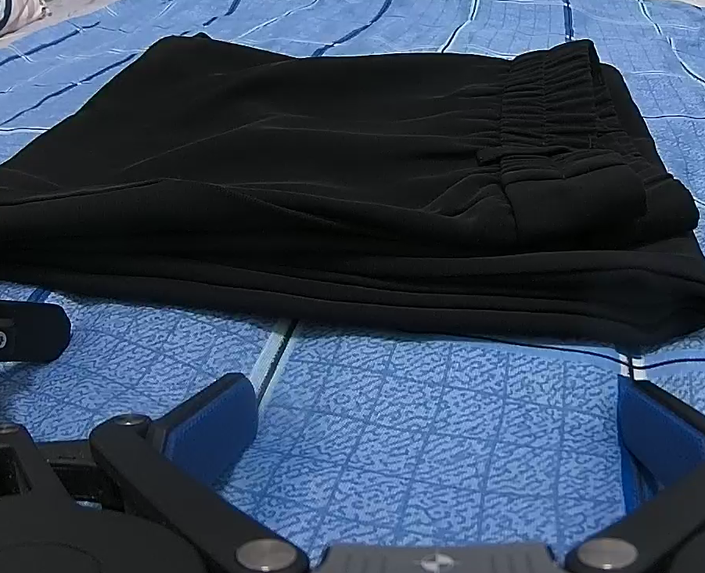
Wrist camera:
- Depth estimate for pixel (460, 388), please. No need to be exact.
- 15 cm
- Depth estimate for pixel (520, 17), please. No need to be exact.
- 54 cm
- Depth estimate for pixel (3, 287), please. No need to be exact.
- 20 cm
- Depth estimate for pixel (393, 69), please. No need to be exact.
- 30 cm
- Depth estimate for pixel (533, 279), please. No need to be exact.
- 17 cm
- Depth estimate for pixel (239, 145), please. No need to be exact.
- 25 cm
